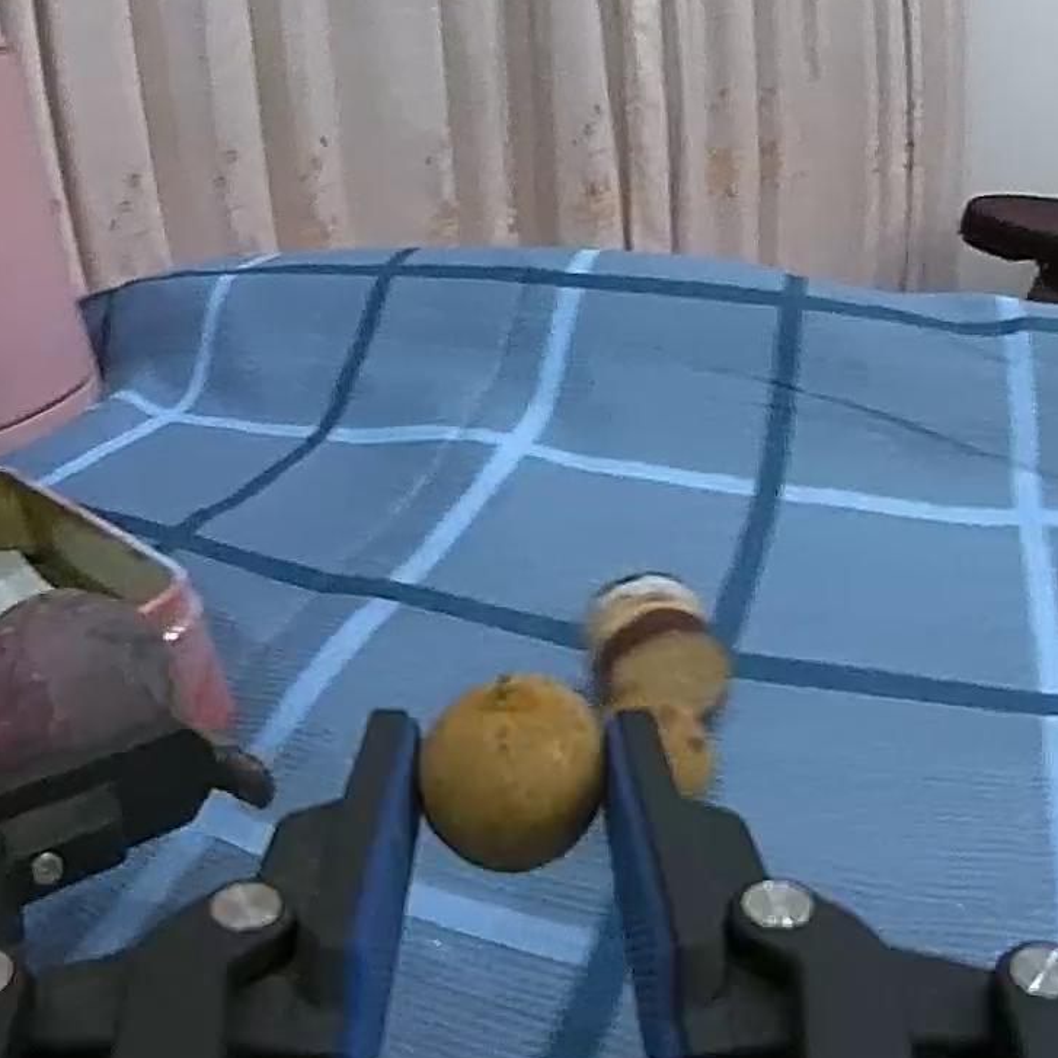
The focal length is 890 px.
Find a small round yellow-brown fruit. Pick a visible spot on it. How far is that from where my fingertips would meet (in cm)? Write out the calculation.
Where the fingertips would meet: at (509, 760), depth ≈ 12.9 cm
Small round yellow-brown fruit: at (510, 776), depth ≈ 10.5 cm
Forward = object depth - fingertip depth = 10.5 - 12.9 = -2.4 cm
Right of the fingertips ≈ 0.0 cm
Down from the fingertips ≈ -0.5 cm
Straight-line distance = √(forward² + right² + down²) = √((-2.4)² + 0.0² + (-0.5)²) = 2.5 cm
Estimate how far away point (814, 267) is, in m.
1.952
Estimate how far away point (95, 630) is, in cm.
13.8
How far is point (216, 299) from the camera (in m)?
0.485
